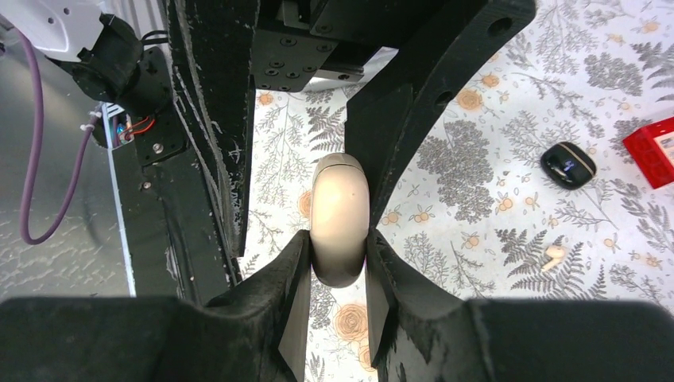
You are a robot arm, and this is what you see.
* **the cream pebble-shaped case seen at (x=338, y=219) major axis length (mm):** 54
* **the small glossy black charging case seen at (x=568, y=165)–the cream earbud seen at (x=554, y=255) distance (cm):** 10.0
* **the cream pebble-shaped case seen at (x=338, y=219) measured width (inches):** 0.9
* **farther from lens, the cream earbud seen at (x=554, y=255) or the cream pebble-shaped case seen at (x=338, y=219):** cream earbud
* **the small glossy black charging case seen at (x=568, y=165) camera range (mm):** 376
